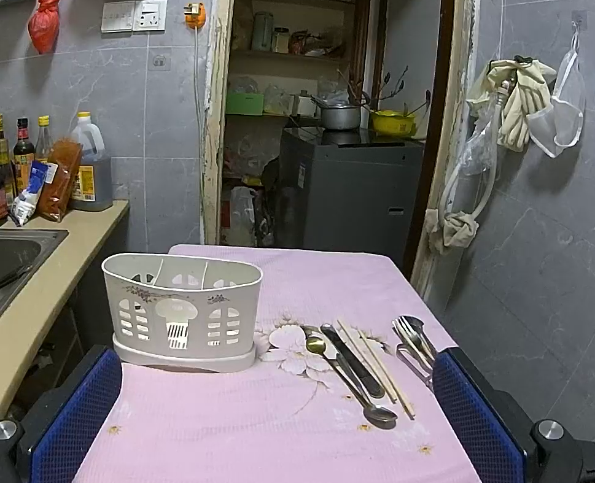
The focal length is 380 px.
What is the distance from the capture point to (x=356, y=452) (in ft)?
1.14

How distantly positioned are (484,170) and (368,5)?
60.30 inches

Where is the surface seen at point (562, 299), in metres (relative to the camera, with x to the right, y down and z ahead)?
(0.658, 0.142, 0.760)

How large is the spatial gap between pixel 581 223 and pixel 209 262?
0.82 metres

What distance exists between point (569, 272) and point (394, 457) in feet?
2.32

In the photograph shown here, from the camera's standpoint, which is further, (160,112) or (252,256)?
(160,112)

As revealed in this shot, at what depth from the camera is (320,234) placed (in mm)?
1511

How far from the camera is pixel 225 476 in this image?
0.30 metres

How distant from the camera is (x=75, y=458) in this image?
0.07 m

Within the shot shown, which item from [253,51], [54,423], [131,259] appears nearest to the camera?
[54,423]

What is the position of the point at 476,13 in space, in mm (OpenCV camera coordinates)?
(556, -692, 905)

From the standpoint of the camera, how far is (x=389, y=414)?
39.7cm

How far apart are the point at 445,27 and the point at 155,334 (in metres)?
1.19

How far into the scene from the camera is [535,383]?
0.82 meters

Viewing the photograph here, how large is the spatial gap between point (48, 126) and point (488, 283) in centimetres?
136.3

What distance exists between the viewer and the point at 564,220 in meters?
0.76

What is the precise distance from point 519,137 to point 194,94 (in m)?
0.87

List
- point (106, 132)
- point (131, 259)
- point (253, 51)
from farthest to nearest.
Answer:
point (253, 51), point (106, 132), point (131, 259)

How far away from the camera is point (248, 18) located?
195.0cm

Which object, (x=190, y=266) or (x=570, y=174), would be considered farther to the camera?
(x=570, y=174)

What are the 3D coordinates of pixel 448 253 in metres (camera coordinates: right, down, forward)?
(0.470, 0.036, 1.112)

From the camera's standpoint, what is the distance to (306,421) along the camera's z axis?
1.259ft

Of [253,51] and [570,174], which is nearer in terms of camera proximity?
[570,174]
